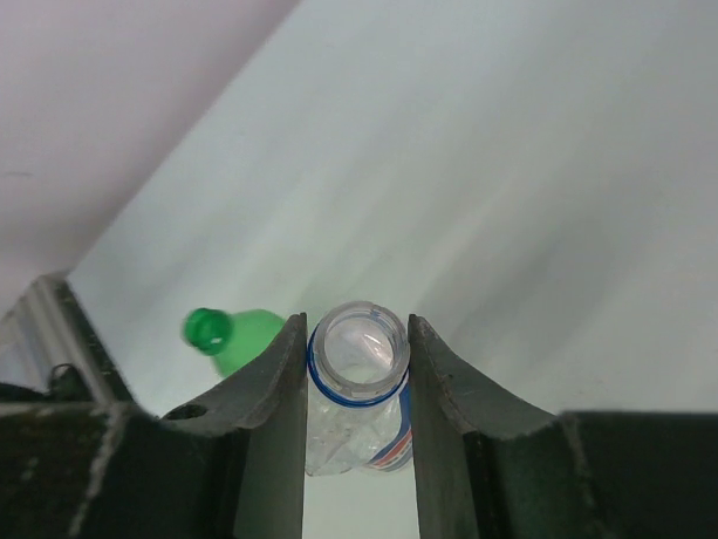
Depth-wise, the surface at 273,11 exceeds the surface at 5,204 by 0.109 m.
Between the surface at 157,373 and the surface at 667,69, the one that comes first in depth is the surface at 667,69.
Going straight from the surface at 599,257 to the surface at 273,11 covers 0.649 m.
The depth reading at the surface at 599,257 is 0.361 m.
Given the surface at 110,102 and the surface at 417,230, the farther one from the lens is the surface at 110,102.
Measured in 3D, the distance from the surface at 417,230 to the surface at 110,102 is 0.503 m.
